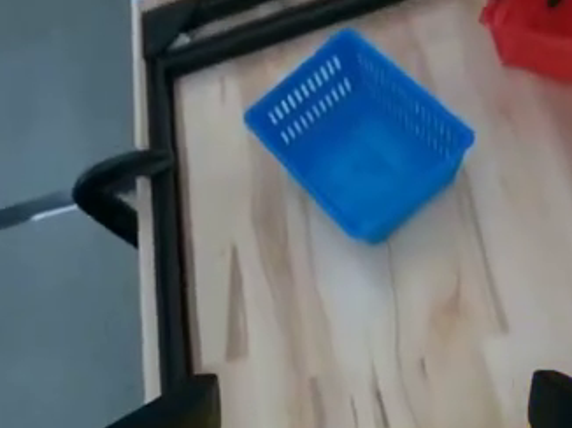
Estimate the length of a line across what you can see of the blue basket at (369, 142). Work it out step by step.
Real size ≈ 12.0 cm
Edges: (306, 188), (414, 83)
Size in the image = sqrt((414 - 306)^2 + (188 - 83)^2) = 151 px
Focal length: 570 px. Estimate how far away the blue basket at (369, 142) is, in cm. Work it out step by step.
Distance from the camera = focal length * real size / size in the image = 570 * 12.0 / 151 = 45.3 cm
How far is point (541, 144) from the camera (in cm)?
44.1
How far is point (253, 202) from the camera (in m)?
0.50
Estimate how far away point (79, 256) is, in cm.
157.7
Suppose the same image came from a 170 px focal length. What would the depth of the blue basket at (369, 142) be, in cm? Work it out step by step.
Distance from the camera = focal length * real size / size in the image = 170 * 12.0 / 151 = 13.5 cm
